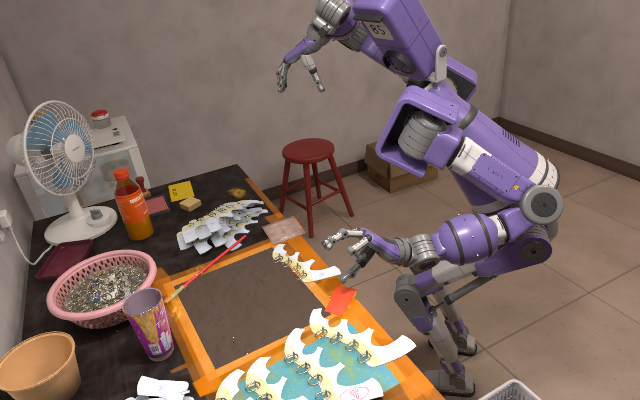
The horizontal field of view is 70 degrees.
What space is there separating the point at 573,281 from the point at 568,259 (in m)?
0.164

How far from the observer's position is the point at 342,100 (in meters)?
2.912

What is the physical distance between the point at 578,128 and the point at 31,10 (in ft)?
10.356

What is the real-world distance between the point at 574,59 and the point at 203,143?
7.750ft

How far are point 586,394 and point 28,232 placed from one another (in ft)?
6.403

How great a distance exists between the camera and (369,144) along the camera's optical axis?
3.018m

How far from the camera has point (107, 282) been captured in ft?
3.544

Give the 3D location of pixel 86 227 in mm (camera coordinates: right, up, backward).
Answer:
(-701, -83, -1378)

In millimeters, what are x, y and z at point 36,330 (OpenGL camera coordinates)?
(-649, -299, -1050)

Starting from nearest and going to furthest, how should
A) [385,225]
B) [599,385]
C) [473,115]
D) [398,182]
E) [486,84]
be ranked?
[473,115] < [599,385] < [385,225] < [398,182] < [486,84]

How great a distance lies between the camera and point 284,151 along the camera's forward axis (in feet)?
8.265

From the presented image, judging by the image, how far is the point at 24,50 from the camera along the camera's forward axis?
6.746 ft

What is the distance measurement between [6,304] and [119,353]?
33.5 centimetres

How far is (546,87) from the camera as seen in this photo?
3149 mm

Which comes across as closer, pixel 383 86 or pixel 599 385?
pixel 599 385

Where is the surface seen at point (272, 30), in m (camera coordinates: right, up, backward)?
(-0.261, 0.933, -2.525)

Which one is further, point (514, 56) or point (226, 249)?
point (514, 56)

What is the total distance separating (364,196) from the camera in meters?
2.910

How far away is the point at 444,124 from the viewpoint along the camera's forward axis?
1.084 m

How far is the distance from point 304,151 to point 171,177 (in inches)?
30.72

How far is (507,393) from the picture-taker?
139.5 cm

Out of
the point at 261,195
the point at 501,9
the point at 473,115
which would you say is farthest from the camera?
the point at 501,9
